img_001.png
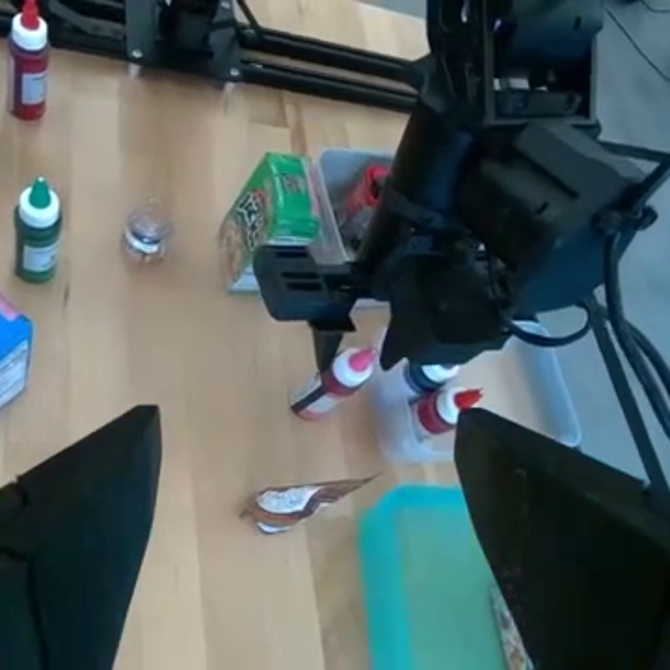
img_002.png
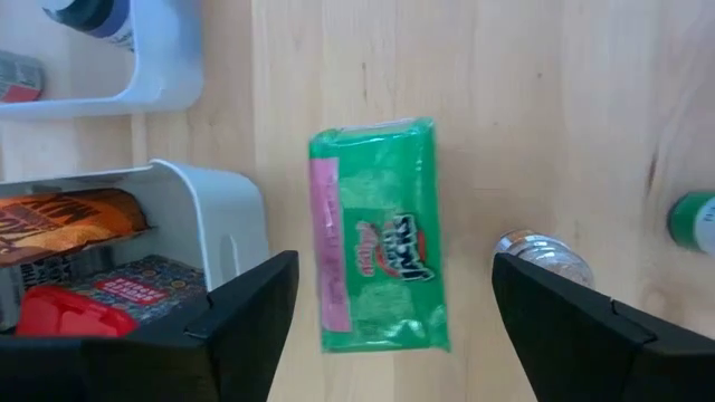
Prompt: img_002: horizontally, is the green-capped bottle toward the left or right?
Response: right

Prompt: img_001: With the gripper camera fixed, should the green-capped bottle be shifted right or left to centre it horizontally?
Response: right

